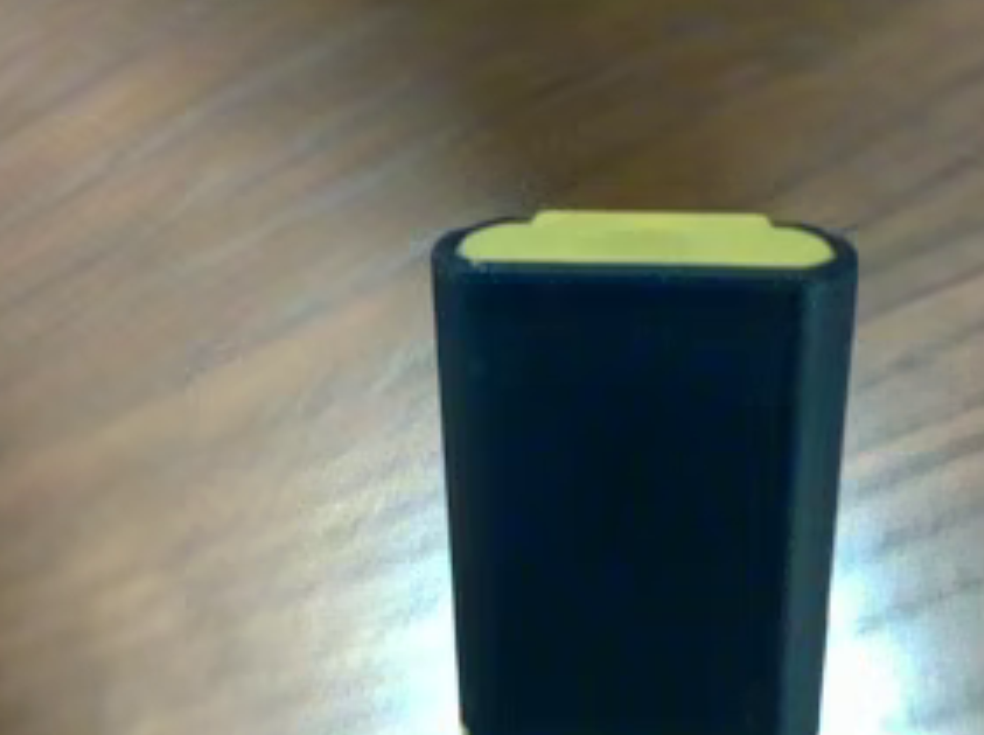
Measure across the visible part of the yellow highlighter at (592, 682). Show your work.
Physical size: about 2.3 cm
Edges: (460, 682), (817, 682)
Apparent size = 817 - 460 = 357 px
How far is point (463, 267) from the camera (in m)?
0.07
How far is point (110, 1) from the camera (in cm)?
12.2
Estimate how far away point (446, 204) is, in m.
0.13
